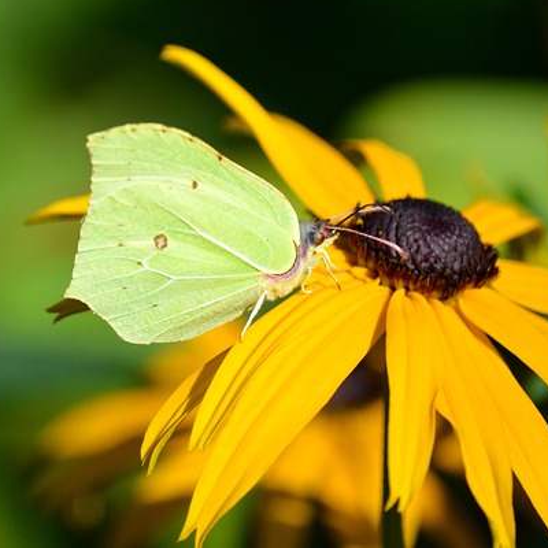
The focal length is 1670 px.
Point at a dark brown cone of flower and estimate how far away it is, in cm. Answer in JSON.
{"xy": [425, 248], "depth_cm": 19.9}
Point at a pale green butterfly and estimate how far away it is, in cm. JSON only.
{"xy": [182, 236], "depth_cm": 20.6}
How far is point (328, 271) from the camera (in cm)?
20.1
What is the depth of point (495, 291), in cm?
20.7
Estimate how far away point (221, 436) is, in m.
0.176
